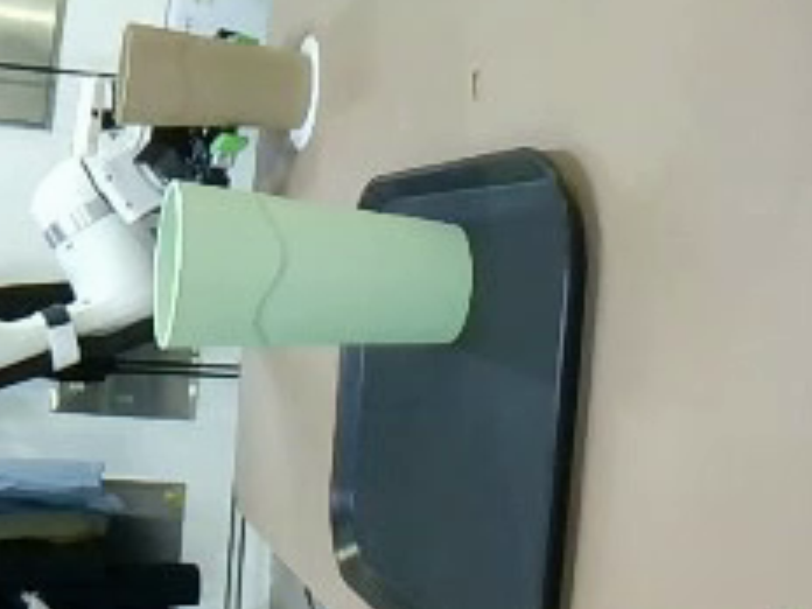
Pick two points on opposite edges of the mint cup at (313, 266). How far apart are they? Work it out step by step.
Actual size ≈ 7.1 cm
Edges: (313, 204), (313, 344)
Apparent size = 344 − 204 = 140 px
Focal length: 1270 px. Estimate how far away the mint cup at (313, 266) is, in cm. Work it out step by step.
Distance from the camera = focal length × actual size / apparent size = 1270 × 7.1 / 140 = 64.4 cm
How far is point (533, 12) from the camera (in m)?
0.613
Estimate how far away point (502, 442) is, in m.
0.604
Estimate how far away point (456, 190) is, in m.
0.681
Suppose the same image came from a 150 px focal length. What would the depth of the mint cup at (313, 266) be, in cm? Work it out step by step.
Distance from the camera = focal length × actual size / apparent size = 150 × 7.1 / 140 = 7.6 cm
